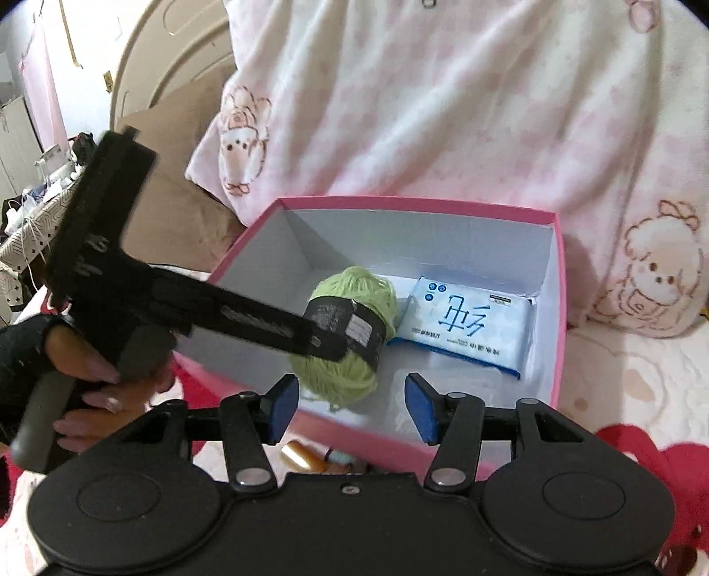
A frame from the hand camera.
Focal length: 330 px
- Could you estimate how far pixel (605, 227) is from the camera?
A. 0.984 m
B. 0.215 m
C. 0.593 m
D. 0.357 m
- B
- What's the camera depth reading for pixel (627, 309)?
A. 0.230 m
B. 0.138 m
- A
- Pixel (423, 491) and pixel (518, 136): which is further from the camera?
A. pixel (423, 491)
B. pixel (518, 136)
- B
- Distance of pixel (568, 91) from camera < 0.4 m?
A. No
B. Yes
- B
- Give the depth of pixel (108, 258) relative to the camera.
A. 0.064 m
B. 0.111 m
- B
- Tell me the distance between pixel (568, 91) and pixel (627, 309).
A. 0.145 m
B. 0.203 m
C. 0.103 m
- B
- How far from the camera would you say pixel (196, 199) is?
A. 0.930 m
B. 1.354 m
C. 0.639 m
D. 0.439 m
- D
- Checking: how far is pixel (605, 227) from pixel (423, 491)?
A. 0.282 m
B. 0.197 m
- A
